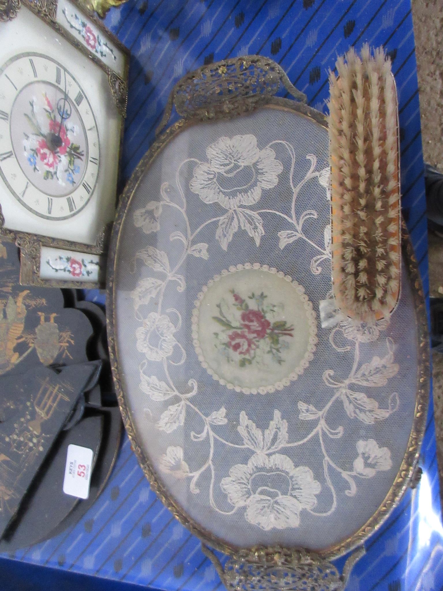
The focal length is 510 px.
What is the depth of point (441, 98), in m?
0.368
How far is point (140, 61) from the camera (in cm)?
38.4
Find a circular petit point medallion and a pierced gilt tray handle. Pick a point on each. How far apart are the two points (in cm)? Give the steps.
Circular petit point medallion: pixel (253, 329), depth ≈ 31.4 cm
Pierced gilt tray handle: pixel (228, 89), depth ≈ 32.8 cm
Offset in the image plane ≈ 15.5 cm
Depth offset = 32.8 - 31.4 = 1.4 cm
Straight-line distance = sqrt(offset in the image plane^2 + depth offset^2) = sqrt(15.5^2 + 1.4^2) = 15.6 cm
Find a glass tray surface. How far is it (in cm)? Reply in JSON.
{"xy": [257, 339], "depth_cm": 31.3}
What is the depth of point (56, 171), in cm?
30.9
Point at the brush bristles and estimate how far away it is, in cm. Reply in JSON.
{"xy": [364, 183], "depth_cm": 24.4}
